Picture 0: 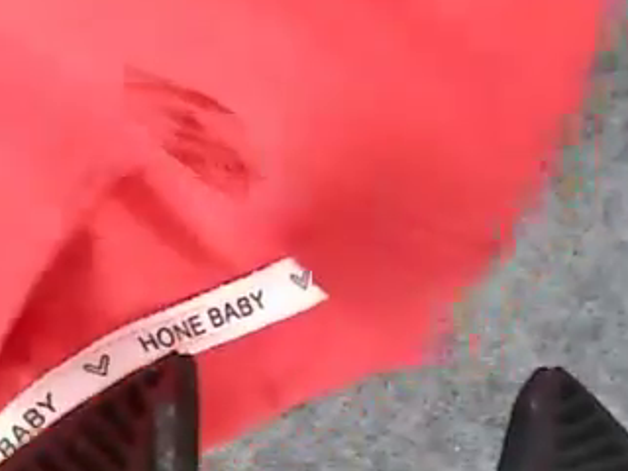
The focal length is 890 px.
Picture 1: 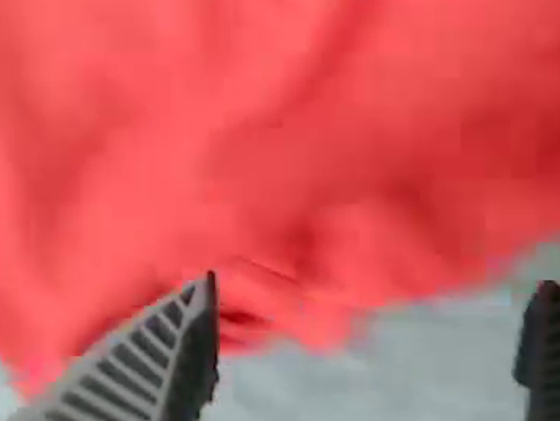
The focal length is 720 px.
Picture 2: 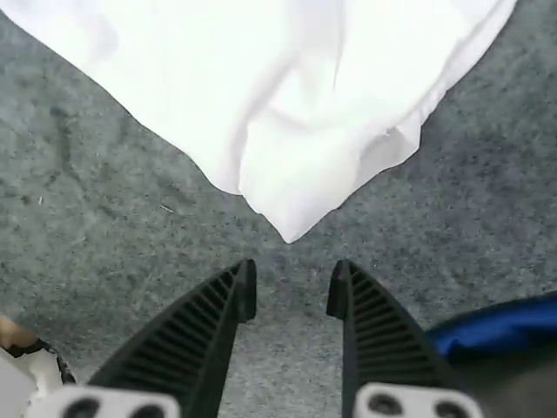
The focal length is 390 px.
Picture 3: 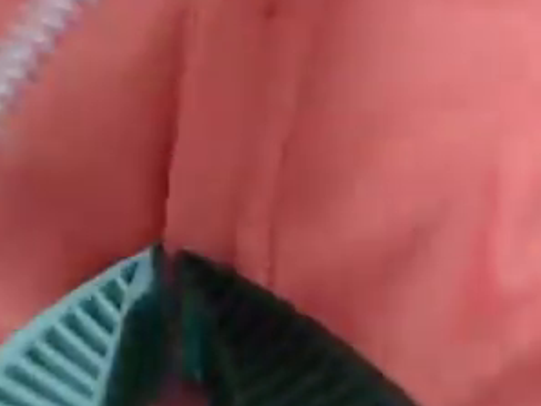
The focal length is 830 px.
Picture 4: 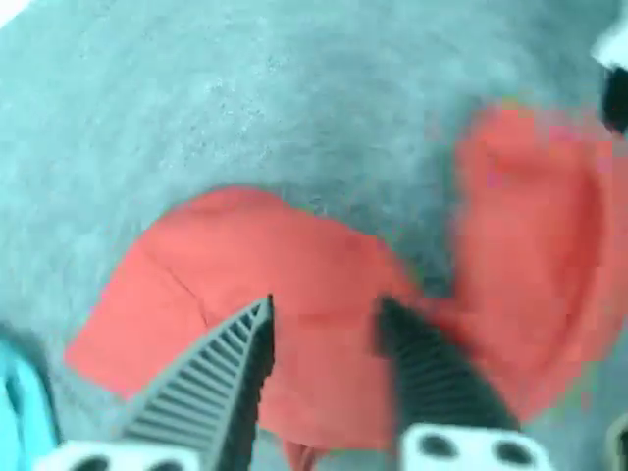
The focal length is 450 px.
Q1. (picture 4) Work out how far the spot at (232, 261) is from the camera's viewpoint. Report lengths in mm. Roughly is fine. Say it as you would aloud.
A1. two hundred thirty-six millimetres

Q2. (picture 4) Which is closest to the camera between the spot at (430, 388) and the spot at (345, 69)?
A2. the spot at (430, 388)

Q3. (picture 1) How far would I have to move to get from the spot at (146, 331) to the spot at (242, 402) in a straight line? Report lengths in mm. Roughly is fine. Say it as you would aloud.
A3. one hundred sixty-two millimetres

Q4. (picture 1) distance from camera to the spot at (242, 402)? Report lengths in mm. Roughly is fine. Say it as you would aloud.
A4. two hundred sixty-four millimetres

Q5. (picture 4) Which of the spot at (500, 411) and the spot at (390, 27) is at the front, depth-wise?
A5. the spot at (500, 411)

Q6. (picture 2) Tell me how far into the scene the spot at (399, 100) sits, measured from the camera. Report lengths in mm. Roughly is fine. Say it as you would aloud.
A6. one hundred sixty-five millimetres

